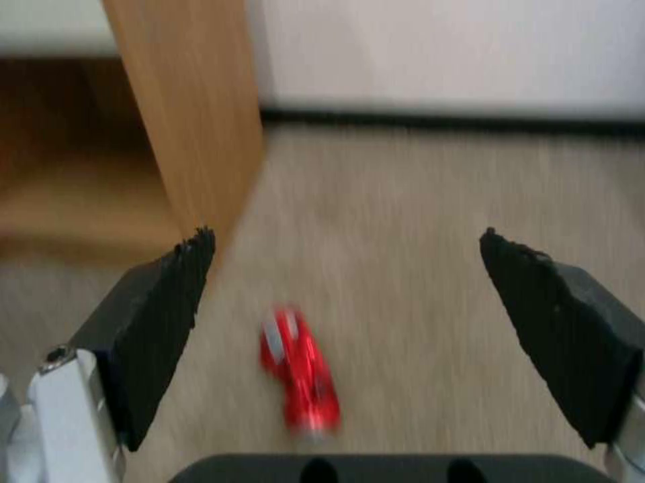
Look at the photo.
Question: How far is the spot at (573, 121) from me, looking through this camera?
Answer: Somewhere near 0.665m.

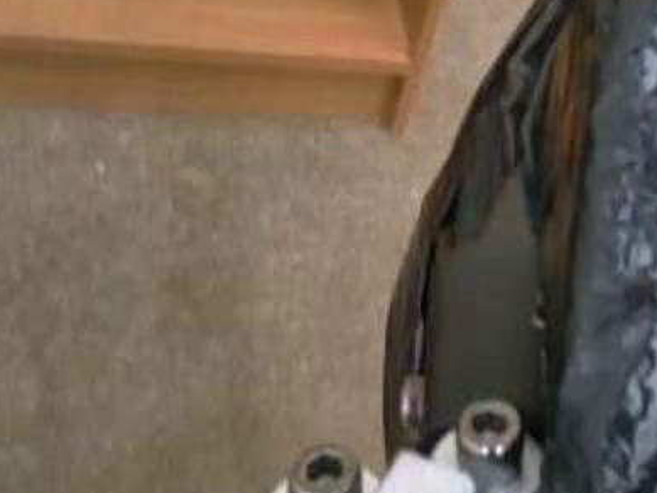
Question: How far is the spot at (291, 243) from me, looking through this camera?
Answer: Somewhere near 0.678m.

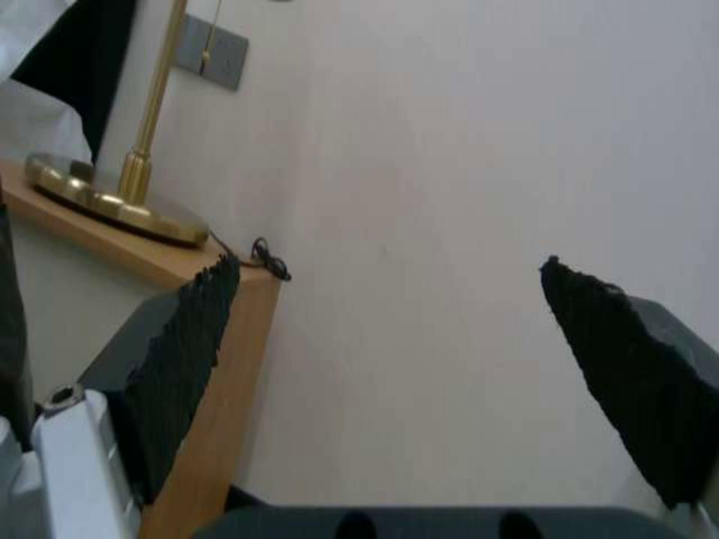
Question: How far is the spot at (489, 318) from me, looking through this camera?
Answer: Somewhere near 0.777m.

